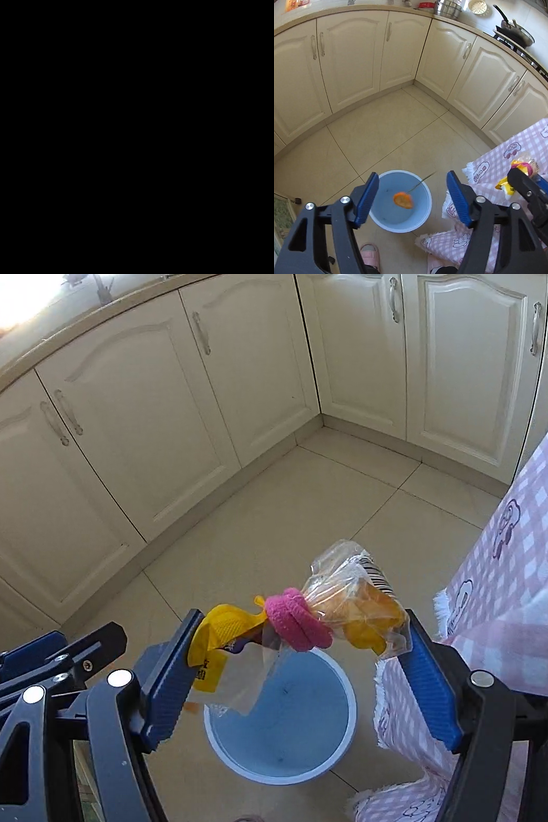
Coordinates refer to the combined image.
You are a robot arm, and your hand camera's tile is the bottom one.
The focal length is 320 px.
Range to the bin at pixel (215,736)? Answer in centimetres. 46.2 centimetres
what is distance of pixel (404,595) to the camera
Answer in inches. 31.7 inches
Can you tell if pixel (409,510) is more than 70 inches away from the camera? No
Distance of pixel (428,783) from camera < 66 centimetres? Yes
